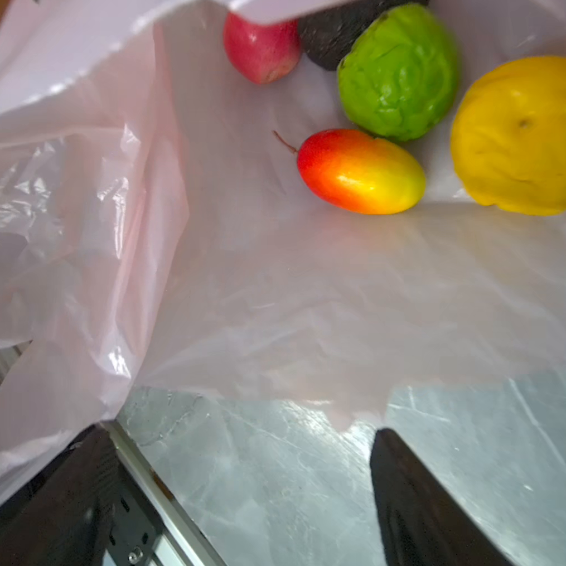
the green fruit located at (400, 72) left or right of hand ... right
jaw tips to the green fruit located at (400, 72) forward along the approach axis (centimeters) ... 16.3
